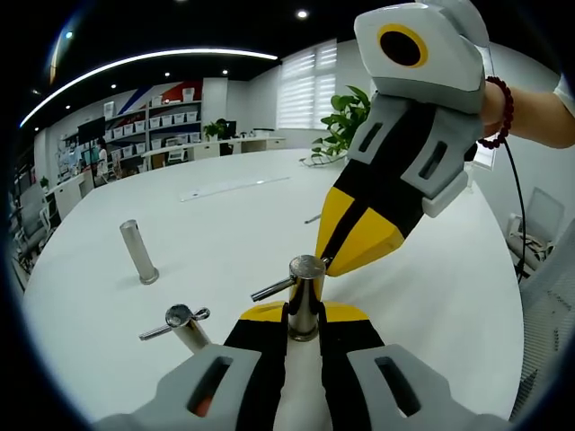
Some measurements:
The z-distance from the camera to point (375, 266) is 0.6 feet.
The depth of the smooth cylindrical metal pin at (305, 301) is 0.3 feet.
Looking at point (330, 121) and point (169, 136), the one further back is point (169, 136).
The distance from the camera to point (277, 74) is 11.7 feet.
